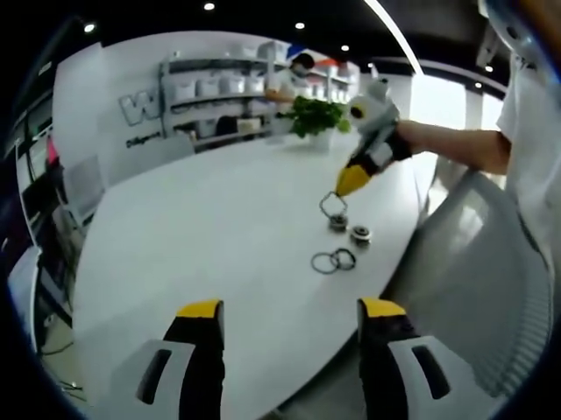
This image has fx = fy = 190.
The depth at the spot at (382,256) is 28.7 centimeters.
Looking at the spot at (170,157) and the spot at (316,71), the one further back is the spot at (316,71).
The segment joining the spot at (170,157) and the spot at (316,71) has a length of 300.4 centimeters.
Of the spot at (202,237) and the spot at (396,79), the one nearer the lens is the spot at (202,237).
The spot at (233,243) has a depth from the camera of 32.9 centimeters.
The camera sees the spot at (202,154) at a depth of 102.9 centimeters.
The Euclidean distance from the spot at (202,154) to the spot at (396,79) measures 558.1 centimeters.
